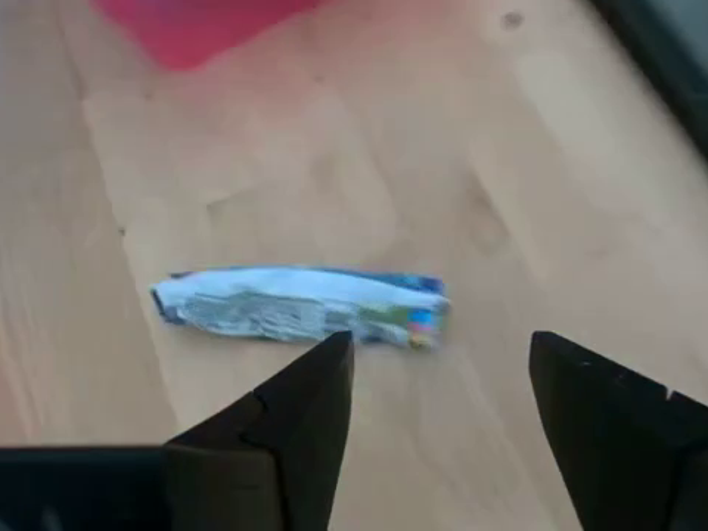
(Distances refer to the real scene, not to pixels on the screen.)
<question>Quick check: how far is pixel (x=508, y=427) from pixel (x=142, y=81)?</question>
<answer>~29.2cm.</answer>
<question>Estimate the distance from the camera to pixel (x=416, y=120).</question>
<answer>~27.7cm.</answer>
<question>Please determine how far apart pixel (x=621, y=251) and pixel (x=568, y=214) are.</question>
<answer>~3.3cm.</answer>
